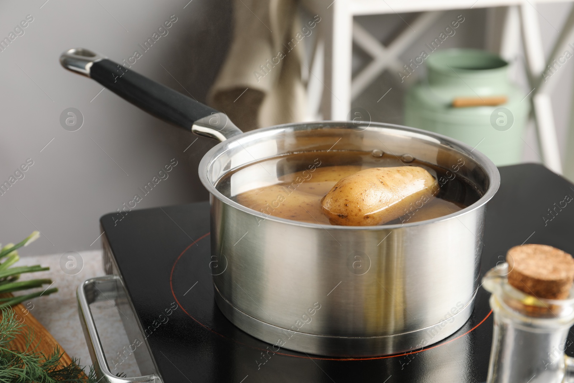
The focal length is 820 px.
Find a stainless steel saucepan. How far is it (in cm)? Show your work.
Position in the image: (315, 255)
Opposite edges: (60, 59), (466, 317)
Span in pixels = sqrt((466 - 60)^2 + (317 - 59)^2) = 481 px
Real span: about 27.2 cm
Depth = focal length * real span / span in pixels = 820 * 27.2 / 481 = 46.4 cm
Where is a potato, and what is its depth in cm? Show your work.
Position in the image: (378, 196)
Opposite edges: (322, 209), (436, 181)
Span in pixels = sqrt((436 - 322)^2 + (209 - 181)^2) = 117 px
Real span: about 7.4 cm
Depth = focal length * real span / span in pixels = 820 * 7.4 / 117 = 51.9 cm
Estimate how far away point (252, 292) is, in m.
0.473
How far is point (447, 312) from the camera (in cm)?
47.5
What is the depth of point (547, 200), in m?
0.674
